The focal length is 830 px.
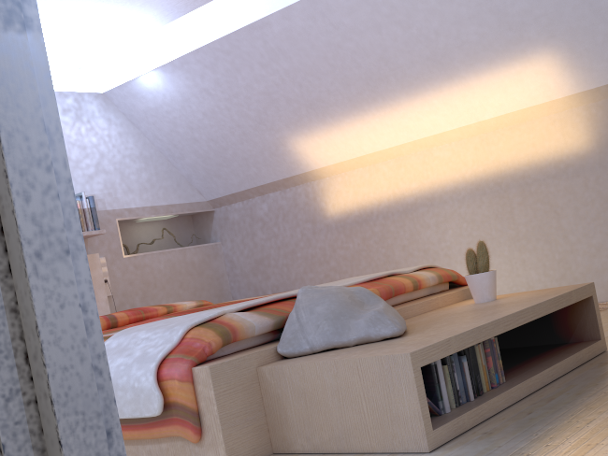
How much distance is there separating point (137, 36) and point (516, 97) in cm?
259

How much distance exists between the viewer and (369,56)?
5.24 metres

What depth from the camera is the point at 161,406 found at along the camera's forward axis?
2.77 metres

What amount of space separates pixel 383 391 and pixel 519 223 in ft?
9.97

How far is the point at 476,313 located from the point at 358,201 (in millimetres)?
2919

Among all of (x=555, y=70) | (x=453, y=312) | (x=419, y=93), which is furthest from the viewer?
(x=419, y=93)

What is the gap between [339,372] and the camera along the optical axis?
263 centimetres

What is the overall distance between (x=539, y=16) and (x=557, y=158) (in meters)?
0.92

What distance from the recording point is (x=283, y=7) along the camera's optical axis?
5.19 meters

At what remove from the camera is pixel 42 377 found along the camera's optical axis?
1.08m

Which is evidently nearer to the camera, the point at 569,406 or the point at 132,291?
the point at 569,406

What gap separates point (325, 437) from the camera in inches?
106

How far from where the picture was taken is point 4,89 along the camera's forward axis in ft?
3.62

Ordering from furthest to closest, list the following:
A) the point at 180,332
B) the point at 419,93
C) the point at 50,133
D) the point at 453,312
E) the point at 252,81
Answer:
the point at 252,81
the point at 419,93
the point at 453,312
the point at 180,332
the point at 50,133

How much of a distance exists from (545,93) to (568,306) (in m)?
1.81

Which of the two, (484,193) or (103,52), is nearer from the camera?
(484,193)

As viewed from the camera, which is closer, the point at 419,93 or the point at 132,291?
the point at 419,93

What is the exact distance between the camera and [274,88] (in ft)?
18.8

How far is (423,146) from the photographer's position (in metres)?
5.67

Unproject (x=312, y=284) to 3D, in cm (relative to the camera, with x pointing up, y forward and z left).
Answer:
(-44, 644, -7)

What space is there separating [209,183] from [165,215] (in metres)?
0.46

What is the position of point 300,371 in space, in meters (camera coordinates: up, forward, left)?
(-0.48, 2.73, 0.01)

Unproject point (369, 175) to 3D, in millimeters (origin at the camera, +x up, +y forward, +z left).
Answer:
(381, 6009, -471)
